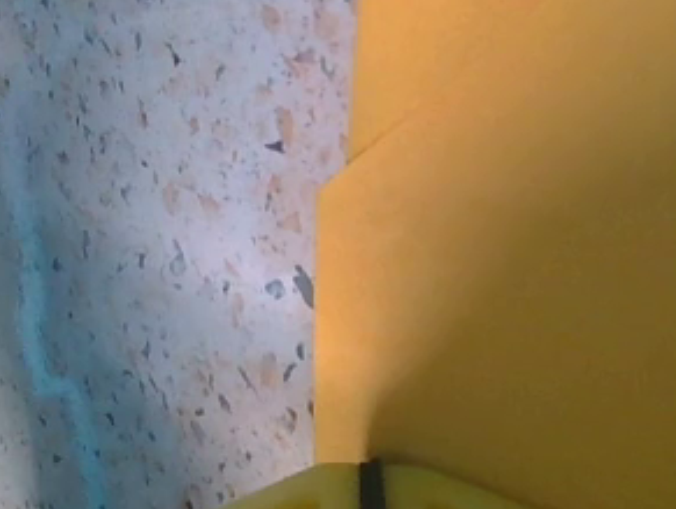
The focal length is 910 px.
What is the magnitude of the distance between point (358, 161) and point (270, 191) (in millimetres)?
21

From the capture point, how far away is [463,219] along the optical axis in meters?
0.08

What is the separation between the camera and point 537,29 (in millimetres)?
65

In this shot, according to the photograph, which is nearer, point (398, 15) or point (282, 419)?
point (398, 15)

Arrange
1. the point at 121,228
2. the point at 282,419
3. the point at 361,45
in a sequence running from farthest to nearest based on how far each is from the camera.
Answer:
the point at 121,228 > the point at 282,419 > the point at 361,45

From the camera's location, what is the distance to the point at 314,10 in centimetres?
9.0

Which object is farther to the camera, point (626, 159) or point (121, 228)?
point (121, 228)

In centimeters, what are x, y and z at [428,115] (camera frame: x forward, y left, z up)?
(7.6, -0.8, 1.2)

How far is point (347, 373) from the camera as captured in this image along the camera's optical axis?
9.5cm

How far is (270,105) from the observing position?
9.9cm

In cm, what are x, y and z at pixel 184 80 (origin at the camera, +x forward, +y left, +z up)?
(11.1, 1.9, 2.2)

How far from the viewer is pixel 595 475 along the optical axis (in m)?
0.07

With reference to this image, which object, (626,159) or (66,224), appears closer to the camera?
(626,159)

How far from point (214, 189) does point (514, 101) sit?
0.05 metres

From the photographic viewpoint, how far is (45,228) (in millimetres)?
154

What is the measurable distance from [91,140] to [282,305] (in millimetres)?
46

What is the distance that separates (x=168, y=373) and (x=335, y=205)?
54 millimetres

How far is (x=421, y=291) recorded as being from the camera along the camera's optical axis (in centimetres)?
8.3

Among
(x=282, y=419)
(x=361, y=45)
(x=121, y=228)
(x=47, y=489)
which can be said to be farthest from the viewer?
(x=47, y=489)

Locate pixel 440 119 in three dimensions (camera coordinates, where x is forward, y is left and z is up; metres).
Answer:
(0.075, -0.008, 0.011)

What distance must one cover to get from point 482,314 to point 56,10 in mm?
87

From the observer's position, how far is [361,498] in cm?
8.2
